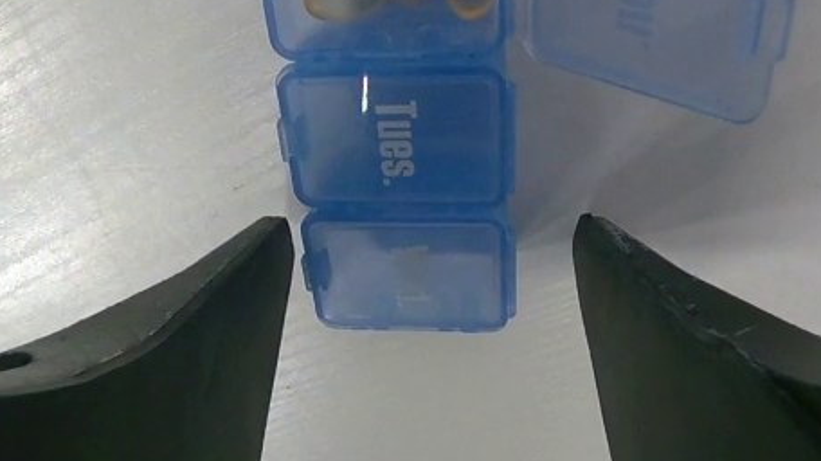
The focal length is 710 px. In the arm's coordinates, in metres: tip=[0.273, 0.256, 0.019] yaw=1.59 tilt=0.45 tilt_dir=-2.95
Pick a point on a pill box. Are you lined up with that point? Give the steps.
Pill box: at (402, 166)
Going straight down, the gripper lands at: (431, 231)
Gap right in the picture: about -0.004 m
Gap up in the picture: about 0.024 m
Picture right, in the arm's axes = (cos(yaw), sin(yaw)) = (cos(1.59), sin(1.59)) = (-0.019, 1.000)
Picture up, in the arm's axes = (-sin(yaw), cos(yaw)) = (-1.000, -0.019)
Move = gap right * picture right + gap up * picture up = -0.004 * (-0.019, 1.000) + 0.024 * (-1.000, -0.019) = (-0.024, -0.004) m
New position = tip + move = (0.273, 0.256) + (-0.024, -0.004) = (0.249, 0.252) m
Distance to move = sqrt((-0.024)^2 + (-0.004)^2) = 0.024 m
Lined up (within 0.02 m)? 0.024 >= 0.02, so no
